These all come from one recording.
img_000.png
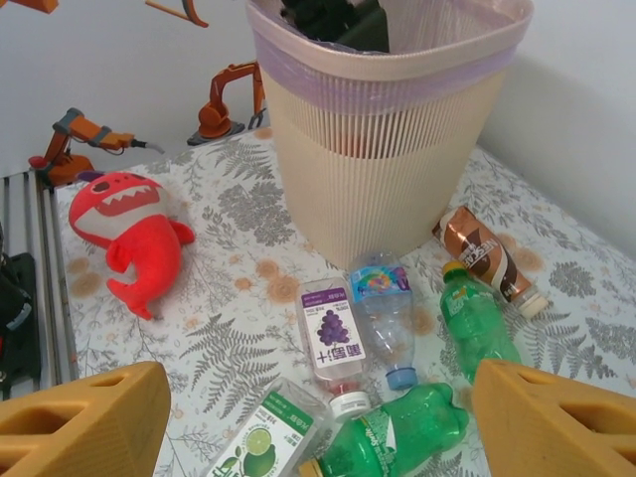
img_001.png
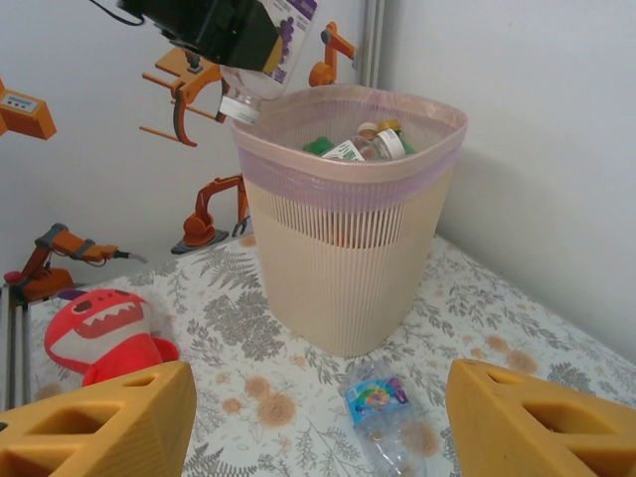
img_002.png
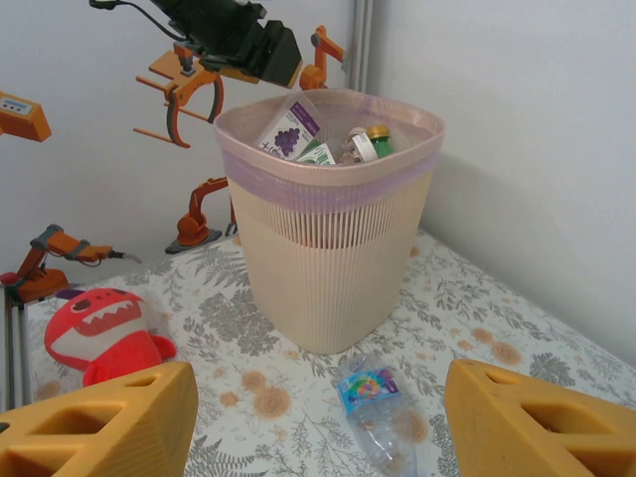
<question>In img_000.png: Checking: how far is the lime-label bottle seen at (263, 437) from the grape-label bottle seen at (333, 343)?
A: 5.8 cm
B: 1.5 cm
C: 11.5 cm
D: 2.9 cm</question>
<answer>C</answer>
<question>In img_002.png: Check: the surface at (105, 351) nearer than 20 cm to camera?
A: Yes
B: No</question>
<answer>B</answer>
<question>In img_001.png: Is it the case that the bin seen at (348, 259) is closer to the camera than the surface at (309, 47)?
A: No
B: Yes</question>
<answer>B</answer>
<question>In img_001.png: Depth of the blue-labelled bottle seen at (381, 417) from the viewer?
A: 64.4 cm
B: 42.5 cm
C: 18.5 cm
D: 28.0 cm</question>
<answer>B</answer>
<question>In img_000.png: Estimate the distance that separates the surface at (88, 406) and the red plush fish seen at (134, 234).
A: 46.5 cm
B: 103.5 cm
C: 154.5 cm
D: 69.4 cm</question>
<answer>A</answer>
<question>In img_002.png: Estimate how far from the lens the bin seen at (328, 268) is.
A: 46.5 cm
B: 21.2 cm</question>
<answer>A</answer>
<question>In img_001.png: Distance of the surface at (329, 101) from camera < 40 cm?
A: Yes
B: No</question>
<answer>B</answer>
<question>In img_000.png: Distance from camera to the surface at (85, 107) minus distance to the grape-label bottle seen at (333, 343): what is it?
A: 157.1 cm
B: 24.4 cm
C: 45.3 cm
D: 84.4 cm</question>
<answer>B</answer>
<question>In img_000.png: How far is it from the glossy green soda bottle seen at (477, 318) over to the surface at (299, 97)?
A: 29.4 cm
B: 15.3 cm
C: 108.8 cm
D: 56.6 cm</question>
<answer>A</answer>
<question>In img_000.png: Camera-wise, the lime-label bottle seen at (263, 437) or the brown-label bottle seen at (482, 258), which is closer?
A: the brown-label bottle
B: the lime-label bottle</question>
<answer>B</answer>
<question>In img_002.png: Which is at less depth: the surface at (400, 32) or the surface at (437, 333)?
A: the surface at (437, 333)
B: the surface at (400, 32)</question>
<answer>A</answer>
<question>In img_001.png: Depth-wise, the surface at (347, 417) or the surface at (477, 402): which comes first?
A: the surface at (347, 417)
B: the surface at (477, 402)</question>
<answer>B</answer>
